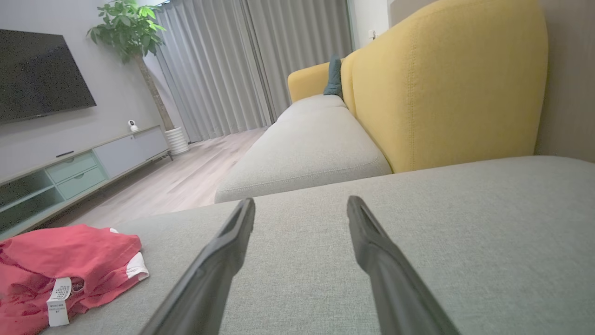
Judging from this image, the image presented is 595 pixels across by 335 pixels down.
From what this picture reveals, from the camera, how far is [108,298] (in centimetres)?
30.9

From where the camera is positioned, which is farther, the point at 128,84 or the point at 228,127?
the point at 228,127

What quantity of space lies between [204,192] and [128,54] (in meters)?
2.58

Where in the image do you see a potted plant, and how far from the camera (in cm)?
(130, 32), 269.3 cm

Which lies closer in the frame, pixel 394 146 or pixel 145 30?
pixel 394 146

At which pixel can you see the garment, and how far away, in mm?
(60, 270), 304 mm

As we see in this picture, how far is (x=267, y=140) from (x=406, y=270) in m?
1.05

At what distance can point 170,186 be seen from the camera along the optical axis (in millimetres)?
2045

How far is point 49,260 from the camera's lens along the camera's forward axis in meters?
0.31

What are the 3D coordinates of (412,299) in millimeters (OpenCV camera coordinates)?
(31, 31, 62)

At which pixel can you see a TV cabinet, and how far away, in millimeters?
(74,172), 1890 millimeters

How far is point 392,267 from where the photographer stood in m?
0.07

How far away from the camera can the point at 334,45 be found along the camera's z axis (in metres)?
3.31

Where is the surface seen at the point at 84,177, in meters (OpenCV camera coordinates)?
(-1.887, -0.076, 1.968)

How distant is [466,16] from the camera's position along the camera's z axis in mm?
428

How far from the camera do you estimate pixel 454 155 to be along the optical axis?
53.1 centimetres

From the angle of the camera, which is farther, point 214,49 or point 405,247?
point 214,49

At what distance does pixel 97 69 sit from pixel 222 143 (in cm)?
164.1

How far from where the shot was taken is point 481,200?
0.31m

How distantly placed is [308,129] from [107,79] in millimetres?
3024
